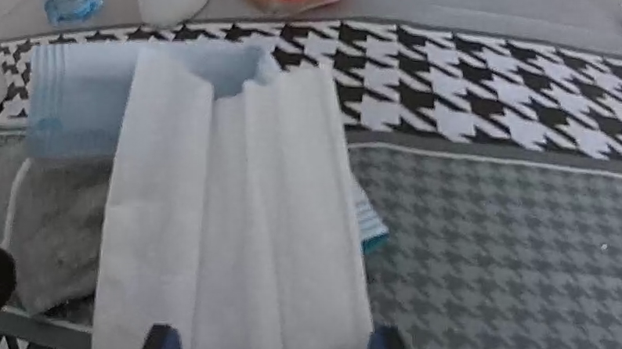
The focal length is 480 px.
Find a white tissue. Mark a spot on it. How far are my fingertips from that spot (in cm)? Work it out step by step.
Where the fingertips would meet: pixel (277, 345), depth ≈ 12.9 cm
White tissue: pixel (231, 233), depth ≈ 14.2 cm
Forward = object depth − fingertip depth = 14.2 − 12.9 = 1.3 cm
Right of the fingertips ≈ -1.3 cm
Down from the fingertips ≈ -3.0 cm
Straight-line distance = √(forward² + right² + down²) = √(1.3² + (-1.3)² + (-3.0)²) = 3.5 cm
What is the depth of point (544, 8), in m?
0.306
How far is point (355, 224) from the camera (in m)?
0.135
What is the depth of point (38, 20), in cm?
36.9
